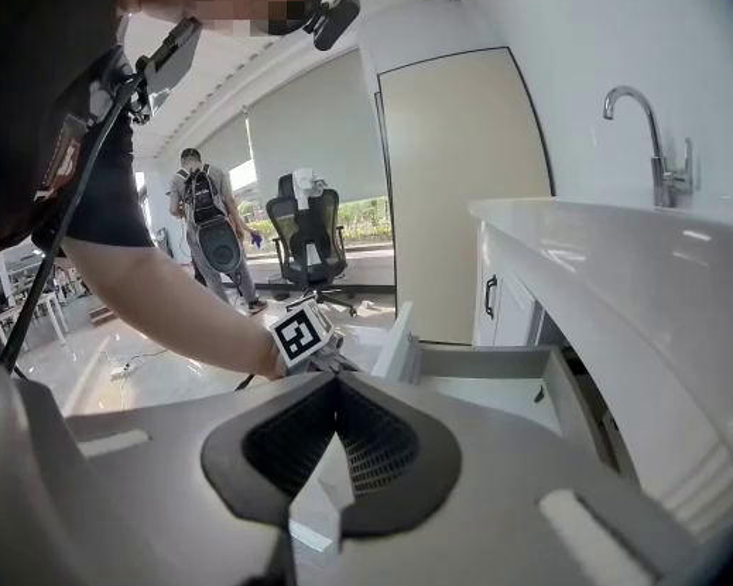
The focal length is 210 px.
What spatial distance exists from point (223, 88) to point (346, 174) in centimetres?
223.7

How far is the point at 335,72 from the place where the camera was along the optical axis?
1543 millimetres

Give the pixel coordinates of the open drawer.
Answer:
[489,386]

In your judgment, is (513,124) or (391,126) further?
(391,126)

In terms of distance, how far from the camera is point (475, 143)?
0.967m

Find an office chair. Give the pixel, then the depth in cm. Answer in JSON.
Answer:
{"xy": [311, 243], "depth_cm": 151.2}

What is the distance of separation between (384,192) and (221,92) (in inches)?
106.87

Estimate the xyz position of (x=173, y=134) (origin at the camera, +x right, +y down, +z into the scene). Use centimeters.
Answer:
(-343.0, -277.4, 224.4)

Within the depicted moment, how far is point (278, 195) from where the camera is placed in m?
1.366

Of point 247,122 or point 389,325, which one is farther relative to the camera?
point 247,122

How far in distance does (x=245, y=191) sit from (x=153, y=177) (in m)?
3.171

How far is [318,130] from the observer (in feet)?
6.175

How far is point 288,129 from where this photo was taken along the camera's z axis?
77.47 inches

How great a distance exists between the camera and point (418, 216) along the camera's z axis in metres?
1.189

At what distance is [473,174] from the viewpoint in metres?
1.015

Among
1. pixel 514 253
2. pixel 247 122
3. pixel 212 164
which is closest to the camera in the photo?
pixel 514 253

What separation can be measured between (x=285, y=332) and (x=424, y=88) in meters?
1.583

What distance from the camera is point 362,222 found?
226.2 cm

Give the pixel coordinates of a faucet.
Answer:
[660,180]

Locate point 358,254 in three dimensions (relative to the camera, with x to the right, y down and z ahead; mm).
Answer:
(-86, -399, 2205)
